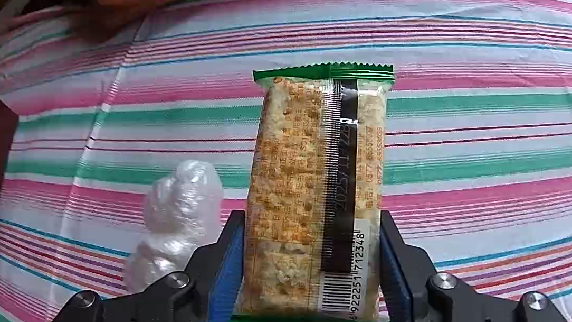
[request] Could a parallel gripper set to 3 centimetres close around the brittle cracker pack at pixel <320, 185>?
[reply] no
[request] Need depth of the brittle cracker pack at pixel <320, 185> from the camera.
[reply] 11.0 centimetres
